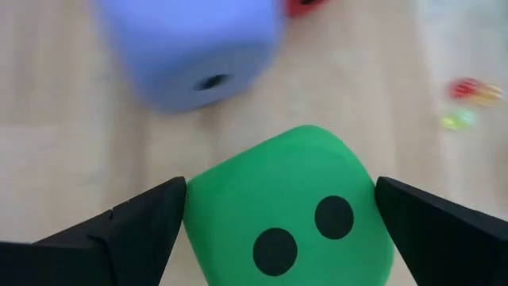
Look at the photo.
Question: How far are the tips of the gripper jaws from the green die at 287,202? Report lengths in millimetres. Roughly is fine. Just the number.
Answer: 12

